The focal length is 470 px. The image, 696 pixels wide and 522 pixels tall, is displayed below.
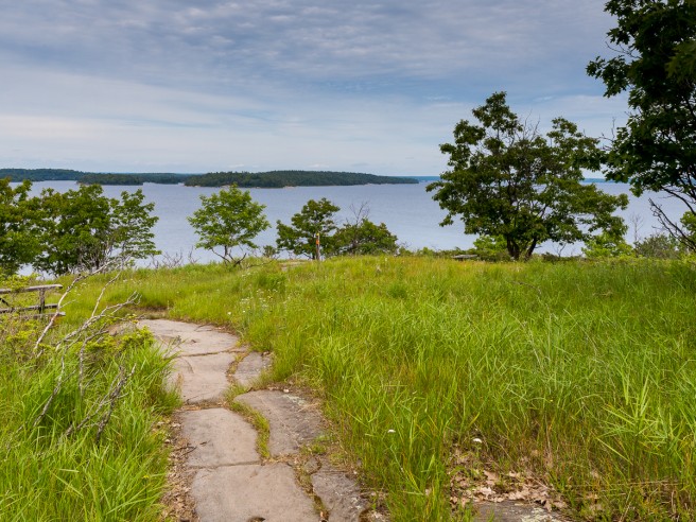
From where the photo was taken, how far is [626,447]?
2715 mm

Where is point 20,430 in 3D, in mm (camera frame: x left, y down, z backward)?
(1998, 1032, -2757)

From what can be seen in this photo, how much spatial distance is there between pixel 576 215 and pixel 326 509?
2576 cm

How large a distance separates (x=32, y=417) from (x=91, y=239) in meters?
34.8

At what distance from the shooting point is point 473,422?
320 cm

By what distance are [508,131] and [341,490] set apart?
25.0m

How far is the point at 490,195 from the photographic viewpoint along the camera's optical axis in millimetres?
24466

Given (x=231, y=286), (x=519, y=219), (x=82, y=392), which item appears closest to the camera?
(x=82, y=392)

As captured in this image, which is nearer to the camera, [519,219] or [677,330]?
[677,330]

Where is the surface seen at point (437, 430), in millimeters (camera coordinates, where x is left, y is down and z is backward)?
(-557, 1061, -2962)

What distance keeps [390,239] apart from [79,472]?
49024 millimetres

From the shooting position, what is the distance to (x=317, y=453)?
322cm

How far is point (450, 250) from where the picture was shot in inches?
1354

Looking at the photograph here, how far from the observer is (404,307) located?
6074mm

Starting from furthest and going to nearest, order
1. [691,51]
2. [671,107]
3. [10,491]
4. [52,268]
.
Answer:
[52,268]
[671,107]
[691,51]
[10,491]

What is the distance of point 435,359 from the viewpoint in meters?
4.12

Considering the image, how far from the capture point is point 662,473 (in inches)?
99.2

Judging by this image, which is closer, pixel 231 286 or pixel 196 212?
pixel 231 286

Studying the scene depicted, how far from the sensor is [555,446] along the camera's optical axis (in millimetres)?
2883

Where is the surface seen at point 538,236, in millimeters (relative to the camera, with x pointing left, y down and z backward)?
(-9593, -1261, -24155)

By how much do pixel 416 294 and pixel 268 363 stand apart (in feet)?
9.09

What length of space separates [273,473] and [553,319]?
366 cm

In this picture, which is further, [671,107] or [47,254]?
[47,254]
